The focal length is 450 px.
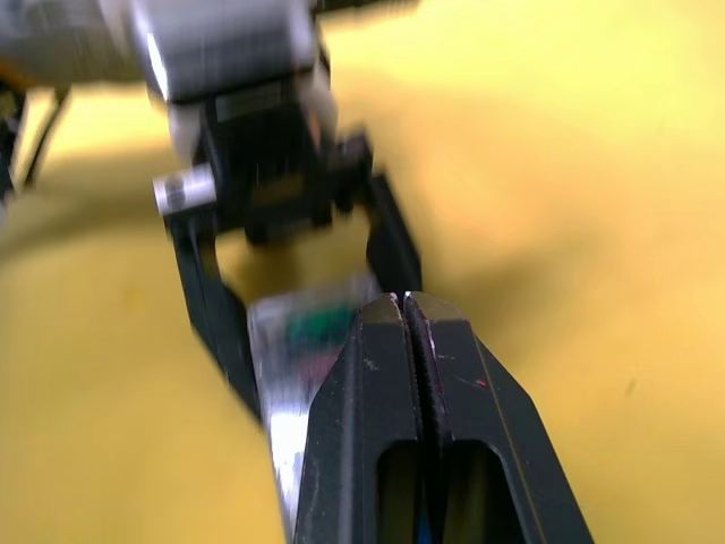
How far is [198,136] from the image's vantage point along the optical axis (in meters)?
0.14

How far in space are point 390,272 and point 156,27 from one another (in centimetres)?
10.1

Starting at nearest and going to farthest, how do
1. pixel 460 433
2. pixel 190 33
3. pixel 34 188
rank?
pixel 460 433, pixel 190 33, pixel 34 188

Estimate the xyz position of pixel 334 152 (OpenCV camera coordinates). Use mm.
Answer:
(-9, -39, 151)

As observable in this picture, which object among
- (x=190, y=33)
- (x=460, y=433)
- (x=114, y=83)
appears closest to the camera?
(x=460, y=433)

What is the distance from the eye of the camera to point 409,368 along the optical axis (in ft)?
0.22

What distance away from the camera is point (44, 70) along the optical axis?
17.7 cm

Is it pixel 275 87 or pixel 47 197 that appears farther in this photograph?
pixel 47 197

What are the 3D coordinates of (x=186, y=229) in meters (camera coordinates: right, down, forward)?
(-0.055, -0.012, 0.140)

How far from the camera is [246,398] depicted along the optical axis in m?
0.13

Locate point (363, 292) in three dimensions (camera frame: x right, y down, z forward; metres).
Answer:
(0.001, 0.008, 0.138)

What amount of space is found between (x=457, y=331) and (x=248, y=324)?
8.1 centimetres

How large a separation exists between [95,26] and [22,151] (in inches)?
6.33

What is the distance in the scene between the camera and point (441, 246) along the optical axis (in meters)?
0.18

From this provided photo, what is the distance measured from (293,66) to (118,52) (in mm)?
72

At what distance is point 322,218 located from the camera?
16.9cm

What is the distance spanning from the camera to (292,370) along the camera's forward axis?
0.400ft

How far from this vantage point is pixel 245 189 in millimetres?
138

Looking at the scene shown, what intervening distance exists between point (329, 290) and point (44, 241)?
0.17 metres

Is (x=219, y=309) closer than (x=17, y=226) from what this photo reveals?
Yes

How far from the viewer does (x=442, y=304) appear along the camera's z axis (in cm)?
8.6

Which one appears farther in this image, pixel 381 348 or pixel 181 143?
pixel 181 143

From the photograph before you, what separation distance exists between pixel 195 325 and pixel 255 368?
27 millimetres
